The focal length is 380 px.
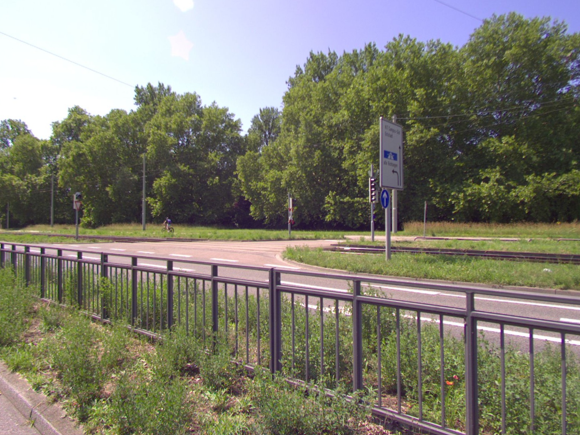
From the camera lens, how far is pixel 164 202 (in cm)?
6177

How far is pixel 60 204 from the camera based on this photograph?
75.3m

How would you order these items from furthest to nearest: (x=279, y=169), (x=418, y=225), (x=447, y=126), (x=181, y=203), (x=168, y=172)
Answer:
(x=181, y=203), (x=168, y=172), (x=279, y=169), (x=447, y=126), (x=418, y=225)

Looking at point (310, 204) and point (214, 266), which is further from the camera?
point (310, 204)

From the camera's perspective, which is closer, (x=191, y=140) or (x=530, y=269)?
(x=530, y=269)

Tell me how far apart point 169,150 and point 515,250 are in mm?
54936

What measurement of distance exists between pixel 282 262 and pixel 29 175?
3198 inches

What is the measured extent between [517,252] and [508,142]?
26320 mm

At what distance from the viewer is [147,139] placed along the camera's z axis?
65606 millimetres

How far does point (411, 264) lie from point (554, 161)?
36670mm

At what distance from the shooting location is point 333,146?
4622cm

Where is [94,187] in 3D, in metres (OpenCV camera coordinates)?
(-34.26, -5.09, 64.81)

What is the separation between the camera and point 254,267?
1329cm

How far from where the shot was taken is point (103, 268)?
41.5 feet

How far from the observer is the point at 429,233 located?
109 ft

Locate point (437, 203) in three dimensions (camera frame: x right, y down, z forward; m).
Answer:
(14.75, -1.37, 39.93)

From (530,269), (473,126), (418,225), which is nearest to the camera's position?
(530,269)

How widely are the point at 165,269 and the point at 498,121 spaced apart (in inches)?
1585

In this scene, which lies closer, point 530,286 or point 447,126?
point 530,286

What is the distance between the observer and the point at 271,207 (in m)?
56.8

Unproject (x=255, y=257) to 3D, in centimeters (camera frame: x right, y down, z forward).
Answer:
(-154, 168, 1665)

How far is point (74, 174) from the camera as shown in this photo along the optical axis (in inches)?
2405

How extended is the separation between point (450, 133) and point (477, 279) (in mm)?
44894
